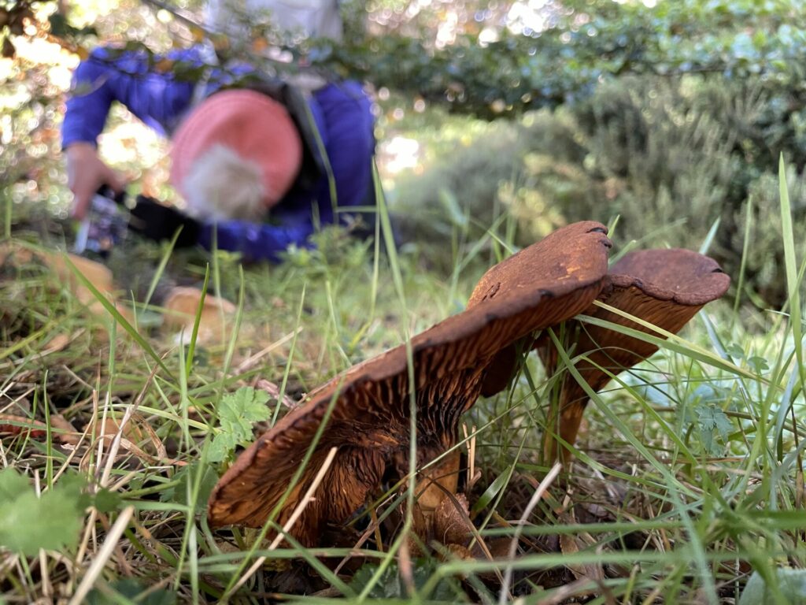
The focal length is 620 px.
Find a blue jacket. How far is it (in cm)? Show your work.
Position in the image: (175, 102)
Opposite edges: (74, 78), (371, 199)
Span in pixels = √((371 − 74)² + (199 − 78)²) = 321 px
Real span ≈ 66.6 cm
Distance = focal length × real span ÷ span in pixels = 620 × 66.6 ÷ 321 = 128.6 cm
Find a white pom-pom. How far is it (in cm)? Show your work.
Position in the image: (225, 187)
Opposite edges: (188, 173), (264, 200)
Span in pixels = √((264 − 188)² + (200 − 173)²) = 81 px
Real span ≈ 13.8 cm
Distance = focal length × real span ÷ span in pixels = 620 × 13.8 ÷ 81 = 105.6 cm
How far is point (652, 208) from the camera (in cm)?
108.6
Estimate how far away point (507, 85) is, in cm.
106.2
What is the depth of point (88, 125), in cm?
122.8
